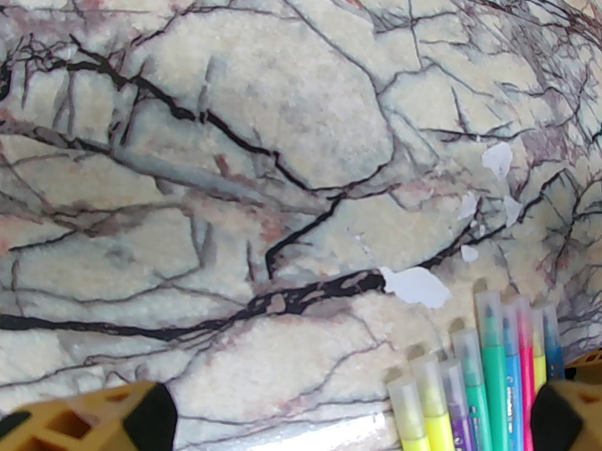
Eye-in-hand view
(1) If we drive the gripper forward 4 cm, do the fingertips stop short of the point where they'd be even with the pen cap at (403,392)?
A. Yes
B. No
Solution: A. Yes
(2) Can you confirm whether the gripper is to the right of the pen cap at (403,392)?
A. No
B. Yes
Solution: A. No
